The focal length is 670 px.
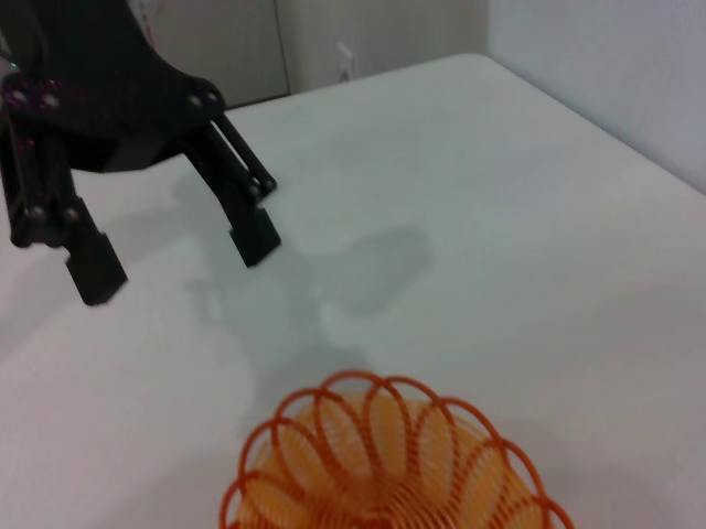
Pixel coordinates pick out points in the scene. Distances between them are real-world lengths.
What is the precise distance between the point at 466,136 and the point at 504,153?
0.151 ft

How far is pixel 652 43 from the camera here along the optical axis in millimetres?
534

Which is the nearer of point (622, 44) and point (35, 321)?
point (35, 321)

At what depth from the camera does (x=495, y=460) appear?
290 mm

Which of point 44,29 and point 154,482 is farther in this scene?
point 154,482

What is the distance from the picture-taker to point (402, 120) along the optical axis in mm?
652

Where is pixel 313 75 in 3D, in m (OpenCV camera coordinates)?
(-0.120, -0.492, 1.724)

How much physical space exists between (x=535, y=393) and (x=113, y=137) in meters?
0.272

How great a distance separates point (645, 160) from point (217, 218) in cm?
36.3

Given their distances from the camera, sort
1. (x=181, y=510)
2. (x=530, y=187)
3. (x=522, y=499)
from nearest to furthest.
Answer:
(x=522, y=499) → (x=181, y=510) → (x=530, y=187)

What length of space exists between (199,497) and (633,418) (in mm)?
237

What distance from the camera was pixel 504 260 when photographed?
1.578 ft

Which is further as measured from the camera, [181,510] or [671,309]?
[671,309]

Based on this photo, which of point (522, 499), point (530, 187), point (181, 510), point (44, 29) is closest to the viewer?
point (44, 29)

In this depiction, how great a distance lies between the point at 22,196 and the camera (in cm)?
20.1

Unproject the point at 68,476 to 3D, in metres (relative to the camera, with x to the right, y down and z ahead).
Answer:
(-0.156, 0.113, 0.361)

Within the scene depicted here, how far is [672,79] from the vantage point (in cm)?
52.8

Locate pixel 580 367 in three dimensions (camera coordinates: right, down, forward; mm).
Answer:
(131, 60, 401)

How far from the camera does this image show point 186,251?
50.8cm

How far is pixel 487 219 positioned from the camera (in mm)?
520

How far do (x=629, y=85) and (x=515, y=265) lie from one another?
21.4cm

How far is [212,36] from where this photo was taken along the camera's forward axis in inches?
72.98

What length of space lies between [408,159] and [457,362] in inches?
9.60
